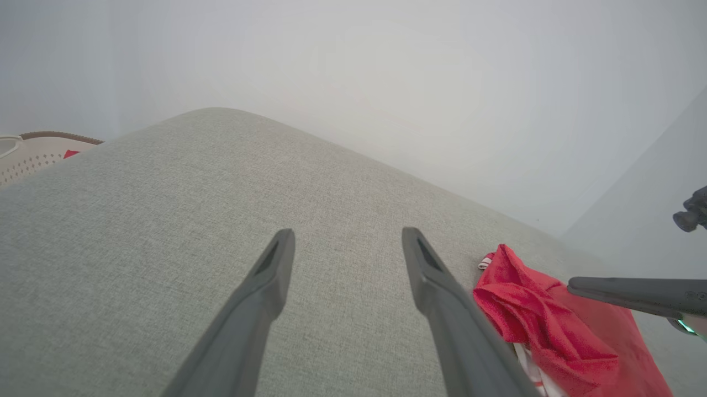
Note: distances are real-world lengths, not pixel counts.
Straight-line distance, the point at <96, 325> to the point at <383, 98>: 534 millimeters.
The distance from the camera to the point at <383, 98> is 560 millimeters.
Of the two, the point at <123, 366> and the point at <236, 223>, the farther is the point at <236, 223>.
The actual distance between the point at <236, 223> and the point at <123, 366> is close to 133 millimeters.
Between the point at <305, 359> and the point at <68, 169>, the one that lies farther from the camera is the point at <68, 169>.
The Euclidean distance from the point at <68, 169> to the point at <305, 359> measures 300 millimeters.
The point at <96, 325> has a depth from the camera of 168 millimeters.
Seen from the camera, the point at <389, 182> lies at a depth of 410 millimeters.
